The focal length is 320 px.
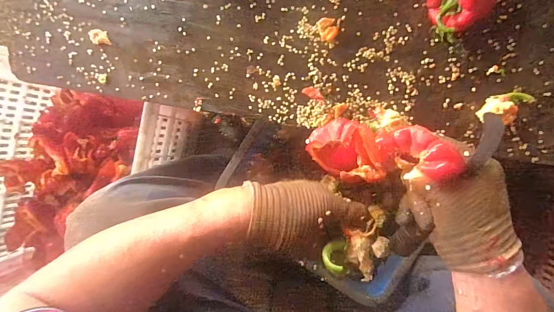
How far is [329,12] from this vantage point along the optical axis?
0.459 m

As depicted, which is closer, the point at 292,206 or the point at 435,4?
the point at 292,206

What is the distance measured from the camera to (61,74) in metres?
0.494

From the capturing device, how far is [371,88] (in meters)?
0.458

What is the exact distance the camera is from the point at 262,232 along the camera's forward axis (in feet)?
1.014

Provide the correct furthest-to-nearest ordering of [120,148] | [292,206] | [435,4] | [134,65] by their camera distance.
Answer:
[120,148]
[134,65]
[435,4]
[292,206]

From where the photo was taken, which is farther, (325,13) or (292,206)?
(325,13)

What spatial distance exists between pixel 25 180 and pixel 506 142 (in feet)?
2.902

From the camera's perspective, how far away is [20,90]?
2.243ft

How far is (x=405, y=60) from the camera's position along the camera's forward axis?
1.484ft

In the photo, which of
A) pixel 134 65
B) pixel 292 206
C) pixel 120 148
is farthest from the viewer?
pixel 120 148

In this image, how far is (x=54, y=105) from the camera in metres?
0.747

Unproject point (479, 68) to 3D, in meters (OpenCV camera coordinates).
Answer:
(0.281, -0.121, 0.442)

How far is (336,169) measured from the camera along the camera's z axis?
35.2 centimetres

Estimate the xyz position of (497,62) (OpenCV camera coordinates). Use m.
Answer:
(0.304, -0.129, 0.439)

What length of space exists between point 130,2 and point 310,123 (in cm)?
32.8

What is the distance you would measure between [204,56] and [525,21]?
1.483 feet

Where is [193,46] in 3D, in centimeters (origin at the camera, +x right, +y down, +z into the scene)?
(-12.5, -16.4, 47.6)

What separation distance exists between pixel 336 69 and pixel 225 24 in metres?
0.177

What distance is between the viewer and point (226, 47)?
47.1 centimetres

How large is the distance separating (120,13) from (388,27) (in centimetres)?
39.8

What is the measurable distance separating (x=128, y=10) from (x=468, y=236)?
0.527 meters

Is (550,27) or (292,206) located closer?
(292,206)
